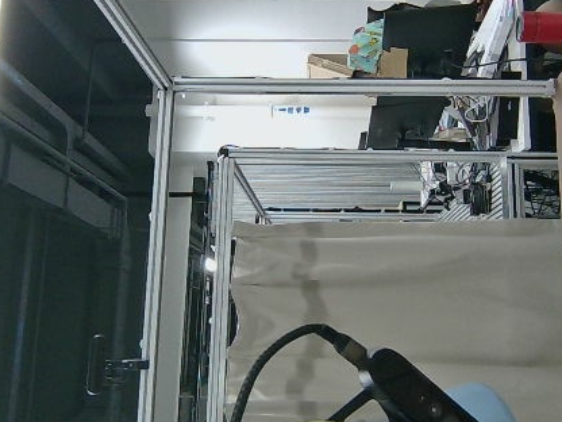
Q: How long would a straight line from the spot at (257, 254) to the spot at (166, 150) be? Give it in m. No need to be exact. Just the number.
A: 0.62
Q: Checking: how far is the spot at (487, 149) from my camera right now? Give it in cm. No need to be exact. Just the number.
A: 221
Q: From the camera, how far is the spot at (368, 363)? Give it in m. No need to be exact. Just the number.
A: 0.36
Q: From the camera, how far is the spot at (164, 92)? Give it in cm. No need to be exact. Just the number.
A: 149
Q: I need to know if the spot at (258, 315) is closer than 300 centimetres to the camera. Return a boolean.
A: True
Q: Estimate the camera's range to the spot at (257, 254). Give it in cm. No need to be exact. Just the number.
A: 201
